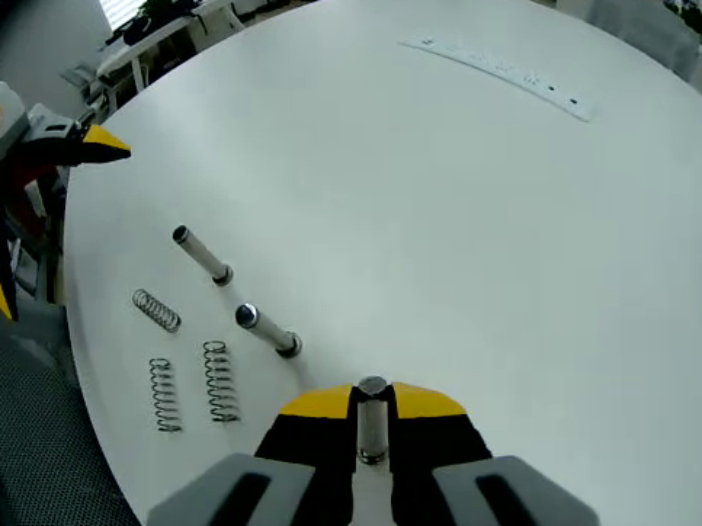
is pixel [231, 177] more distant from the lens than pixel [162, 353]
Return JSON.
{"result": true}

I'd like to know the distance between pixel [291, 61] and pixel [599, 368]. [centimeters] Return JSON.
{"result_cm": 52.6}

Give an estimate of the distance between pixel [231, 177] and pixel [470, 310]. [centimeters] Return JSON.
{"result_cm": 24.1}

